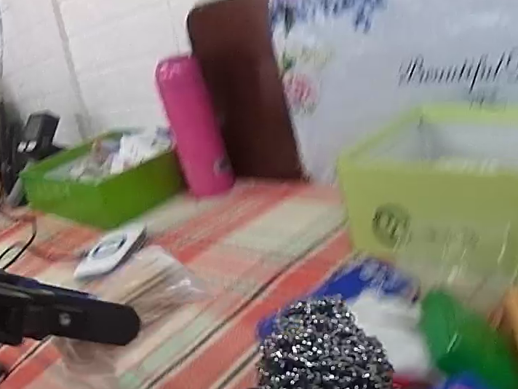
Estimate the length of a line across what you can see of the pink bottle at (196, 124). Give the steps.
Physical size ≈ 6.0 cm
Edges: (172, 132), (216, 119)
Apparent size = √((216 - 172)² + (132 - 119)²) = 46 px
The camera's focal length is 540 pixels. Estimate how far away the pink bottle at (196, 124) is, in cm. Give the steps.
Distance from the camera = focal length · physical size / apparent size = 540 · 6.0 / 46 = 70.4 cm
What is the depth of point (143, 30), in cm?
75.9
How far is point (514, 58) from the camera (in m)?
0.459
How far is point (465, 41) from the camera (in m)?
0.478
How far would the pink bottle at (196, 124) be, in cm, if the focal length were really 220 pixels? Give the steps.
Distance from the camera = focal length · physical size / apparent size = 220 · 6.0 / 46 = 28.7 cm
